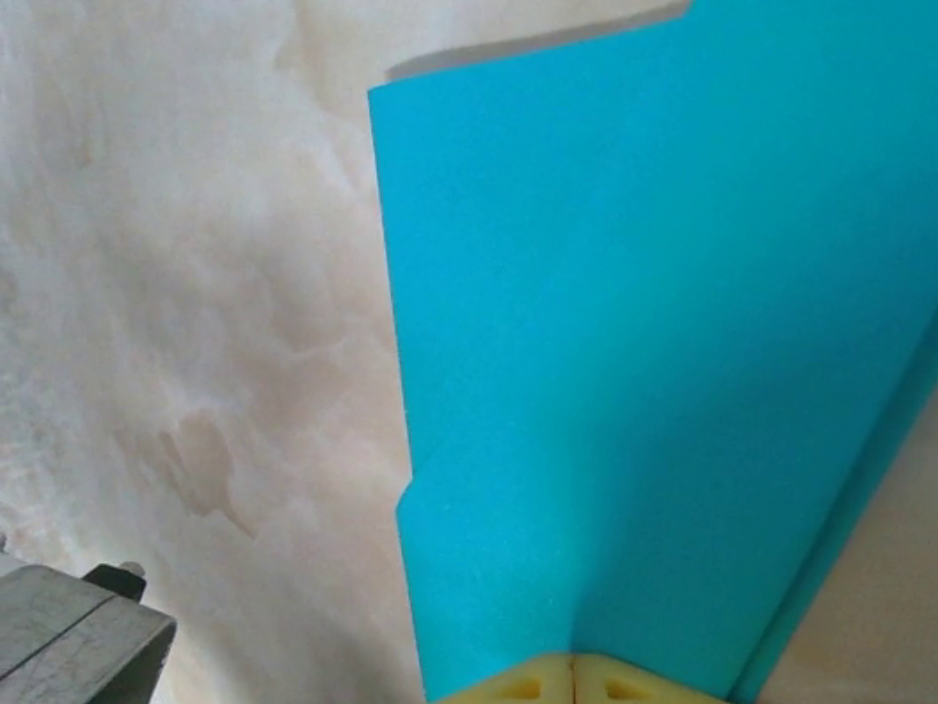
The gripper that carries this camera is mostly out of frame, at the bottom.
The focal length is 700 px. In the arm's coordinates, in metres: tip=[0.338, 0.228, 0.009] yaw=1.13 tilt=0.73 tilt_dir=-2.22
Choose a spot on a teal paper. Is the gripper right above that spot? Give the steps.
Teal paper: at (697, 249)
Spot straight below the gripper: (578, 687)
Error right in the image ~ 0.015 m
Error up in the image ~ 0.058 m
Image right, in the arm's axes = (cos(yaw), sin(yaw)) = (cos(1.13), sin(1.13)) = (0.427, 0.904)
Image up, in the arm's axes = (-sin(yaw), cos(yaw)) = (-0.904, 0.427)
Move = error right * image right + error up * image up = 0.015 * (0.427, 0.904) + 0.058 * (-0.904, 0.427) = (-0.046, 0.038) m
Target = tip + move = (0.338, 0.228) + (-0.046, 0.038) = (0.292, 0.266) m
Length of the move = sqrt((-0.046)**2 + 0.038**2) = 0.060 m
Lined up (within 0.02 m)? 0.060 >= 0.02, so no
